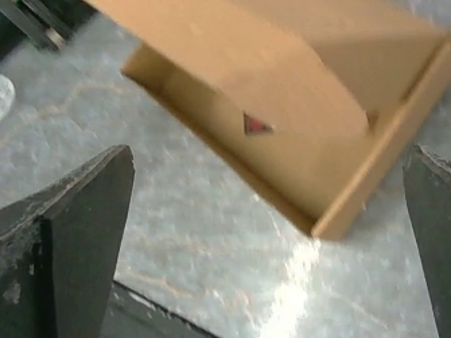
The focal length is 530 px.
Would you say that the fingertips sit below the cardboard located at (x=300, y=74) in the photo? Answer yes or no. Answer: yes
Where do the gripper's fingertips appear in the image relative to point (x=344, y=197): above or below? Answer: above
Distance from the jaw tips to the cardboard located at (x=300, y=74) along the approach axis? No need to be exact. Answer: 0.10 m
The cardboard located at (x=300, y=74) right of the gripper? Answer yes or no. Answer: yes
